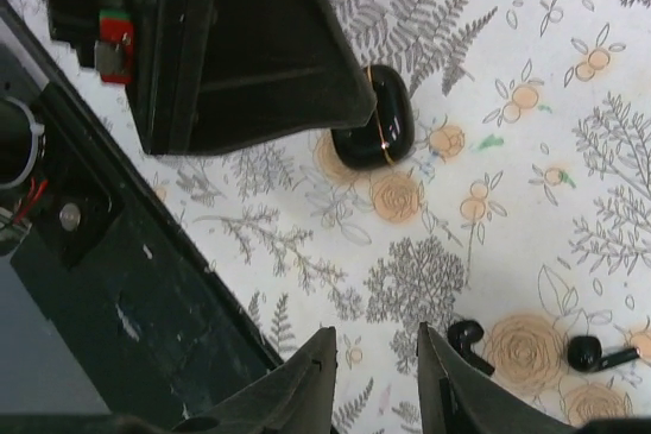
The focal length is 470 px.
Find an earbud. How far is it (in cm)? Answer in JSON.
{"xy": [585, 348], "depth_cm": 21.4}
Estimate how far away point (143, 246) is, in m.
0.320
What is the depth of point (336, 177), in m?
0.267
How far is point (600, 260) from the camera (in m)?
0.220
